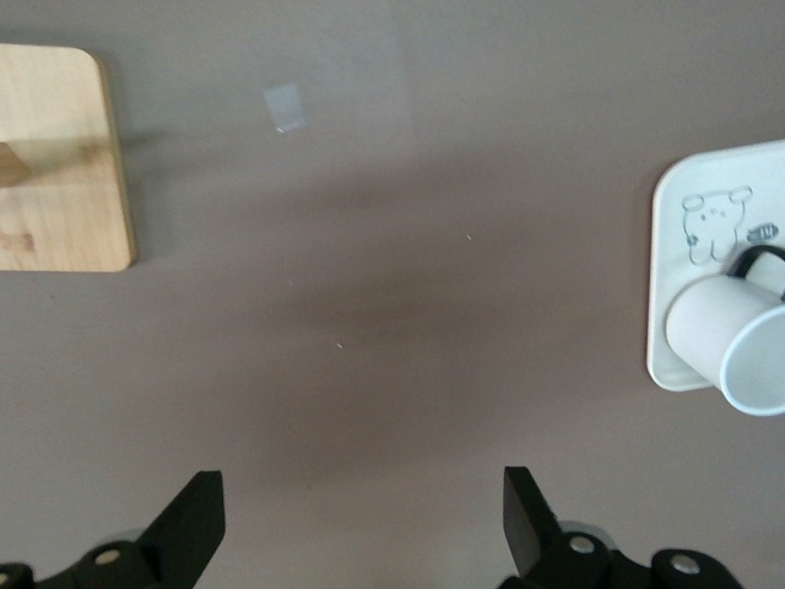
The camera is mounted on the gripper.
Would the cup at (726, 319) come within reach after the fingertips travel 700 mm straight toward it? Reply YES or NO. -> YES
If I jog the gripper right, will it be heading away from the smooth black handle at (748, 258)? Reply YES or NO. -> NO
